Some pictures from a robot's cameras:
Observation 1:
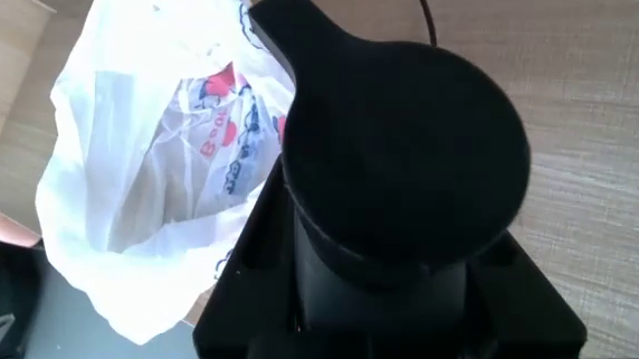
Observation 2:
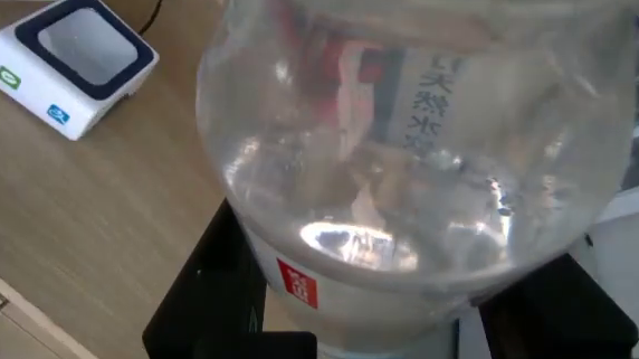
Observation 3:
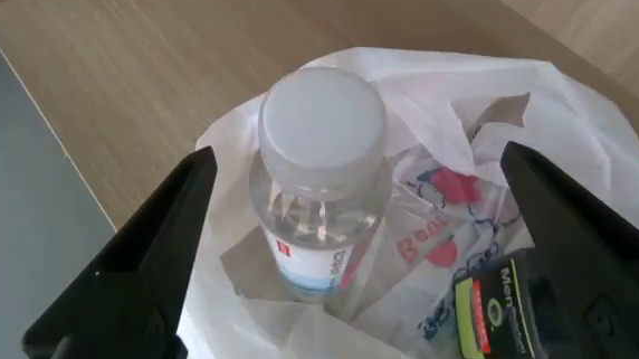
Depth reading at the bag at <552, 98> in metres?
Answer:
~0.235 m.
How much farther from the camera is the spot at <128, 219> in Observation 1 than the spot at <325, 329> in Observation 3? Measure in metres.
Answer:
0.146 m.
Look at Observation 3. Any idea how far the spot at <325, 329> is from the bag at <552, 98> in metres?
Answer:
~0.221 m.
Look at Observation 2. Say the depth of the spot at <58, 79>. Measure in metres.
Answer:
~0.314 m.
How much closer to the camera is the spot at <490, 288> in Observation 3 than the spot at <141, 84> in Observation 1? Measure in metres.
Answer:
0.168 m.
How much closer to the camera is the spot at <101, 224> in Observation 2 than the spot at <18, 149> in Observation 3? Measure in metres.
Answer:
0.750 m.
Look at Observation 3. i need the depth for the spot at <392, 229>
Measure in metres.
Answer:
~0.295 m.
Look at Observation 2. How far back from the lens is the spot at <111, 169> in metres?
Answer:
~0.383 m.
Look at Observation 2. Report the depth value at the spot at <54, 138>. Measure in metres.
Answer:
~0.353 m.
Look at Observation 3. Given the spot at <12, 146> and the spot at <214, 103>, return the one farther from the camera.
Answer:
The spot at <12, 146>.
